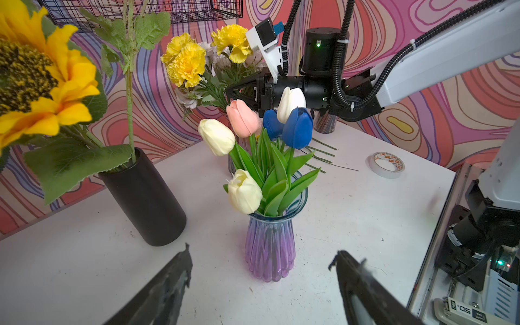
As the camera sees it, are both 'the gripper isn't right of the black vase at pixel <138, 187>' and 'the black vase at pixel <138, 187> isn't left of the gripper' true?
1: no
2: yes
1: no

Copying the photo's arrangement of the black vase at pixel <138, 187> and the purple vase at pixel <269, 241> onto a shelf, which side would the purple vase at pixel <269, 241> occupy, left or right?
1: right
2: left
1: right

